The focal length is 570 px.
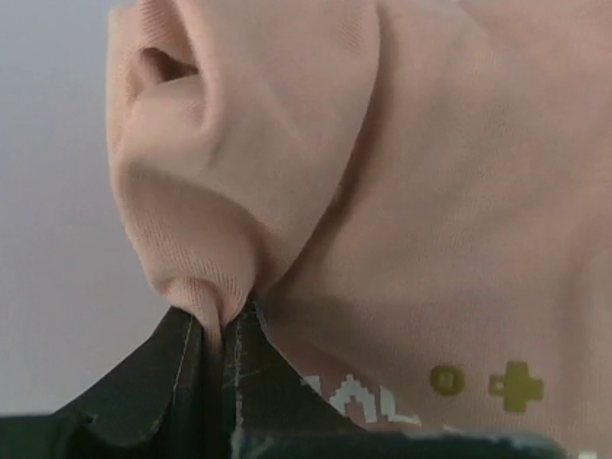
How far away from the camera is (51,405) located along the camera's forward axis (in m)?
0.288

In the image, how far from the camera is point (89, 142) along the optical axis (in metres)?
0.311

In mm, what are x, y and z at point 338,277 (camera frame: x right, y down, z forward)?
(8, 12, 147)

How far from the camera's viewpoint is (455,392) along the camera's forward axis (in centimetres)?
15.4

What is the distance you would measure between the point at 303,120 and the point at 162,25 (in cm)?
3.9

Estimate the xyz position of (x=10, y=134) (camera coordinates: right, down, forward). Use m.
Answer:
(-0.151, -0.048, 0.276)

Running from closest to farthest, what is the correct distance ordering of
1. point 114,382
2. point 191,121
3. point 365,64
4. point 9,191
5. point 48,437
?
point 48,437 → point 114,382 → point 191,121 → point 365,64 → point 9,191

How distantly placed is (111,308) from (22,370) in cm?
5.9

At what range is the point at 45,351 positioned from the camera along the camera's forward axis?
0.940 ft

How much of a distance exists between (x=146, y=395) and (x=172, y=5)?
8.6cm

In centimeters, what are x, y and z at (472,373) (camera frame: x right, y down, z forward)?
(4.3, 3.8, 15.5)

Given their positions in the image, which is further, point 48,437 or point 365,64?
point 365,64

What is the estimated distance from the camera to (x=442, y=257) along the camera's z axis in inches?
6.01

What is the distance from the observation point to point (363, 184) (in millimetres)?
146

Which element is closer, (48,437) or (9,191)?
(48,437)

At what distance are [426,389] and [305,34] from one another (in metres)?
0.096

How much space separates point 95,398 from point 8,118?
24.5cm

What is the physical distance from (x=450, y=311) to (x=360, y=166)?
4.5cm

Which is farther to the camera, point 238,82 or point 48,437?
point 238,82

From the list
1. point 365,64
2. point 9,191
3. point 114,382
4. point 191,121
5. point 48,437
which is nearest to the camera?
point 48,437

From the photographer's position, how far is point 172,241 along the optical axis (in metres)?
0.116

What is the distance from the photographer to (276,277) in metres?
0.137

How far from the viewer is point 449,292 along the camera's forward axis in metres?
0.153
